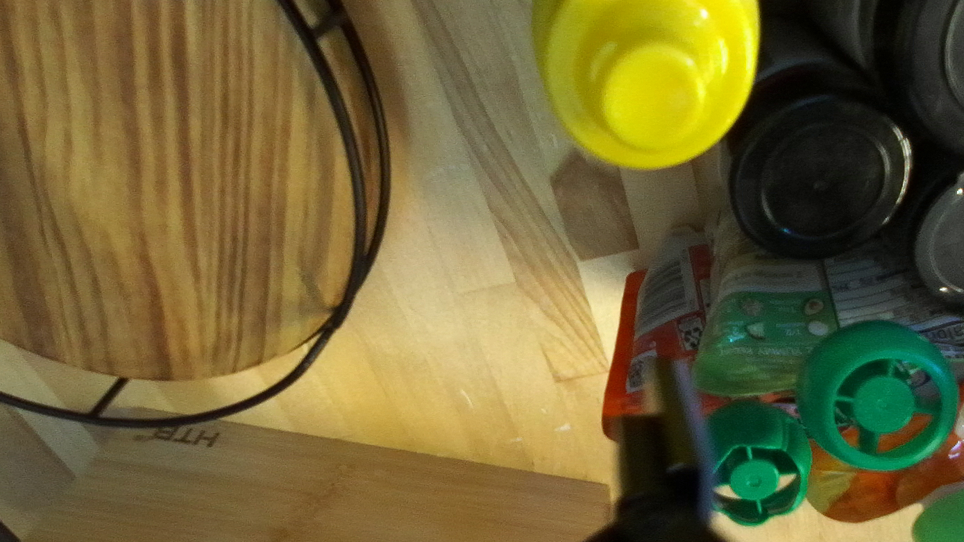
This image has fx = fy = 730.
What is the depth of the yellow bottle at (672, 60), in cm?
13.7
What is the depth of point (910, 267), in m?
0.190
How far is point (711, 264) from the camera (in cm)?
26.8
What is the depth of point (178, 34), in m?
0.247
